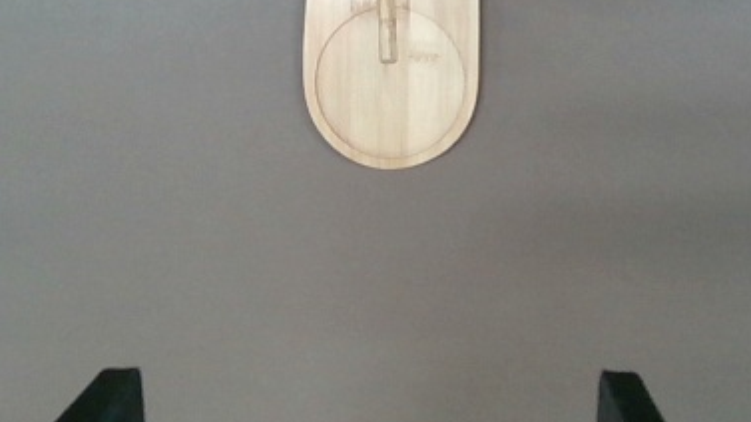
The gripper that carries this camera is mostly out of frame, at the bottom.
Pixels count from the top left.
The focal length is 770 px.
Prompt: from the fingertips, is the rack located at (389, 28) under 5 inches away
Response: No

